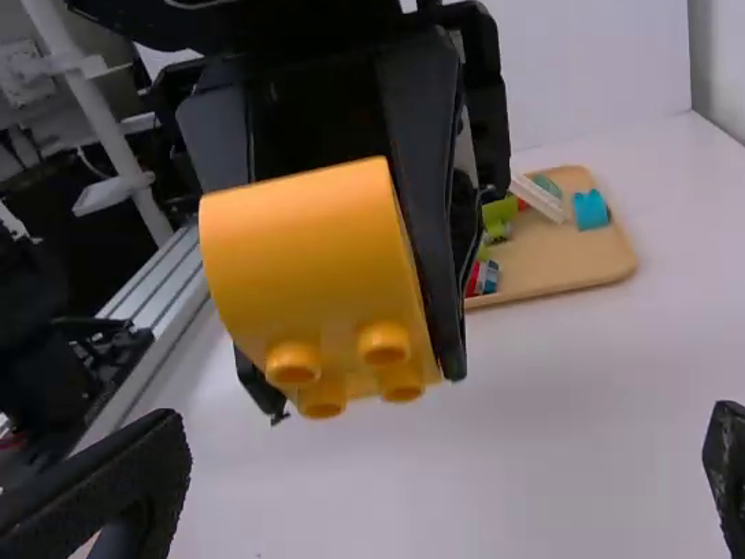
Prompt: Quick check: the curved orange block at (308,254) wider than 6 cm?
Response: no

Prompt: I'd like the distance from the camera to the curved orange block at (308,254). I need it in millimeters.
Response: It's roughly 88 mm from the lens.

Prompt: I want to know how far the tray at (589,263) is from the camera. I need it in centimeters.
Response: That's 52.8 cm.

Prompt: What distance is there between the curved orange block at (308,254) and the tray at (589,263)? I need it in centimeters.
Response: 47.1 cm or so.

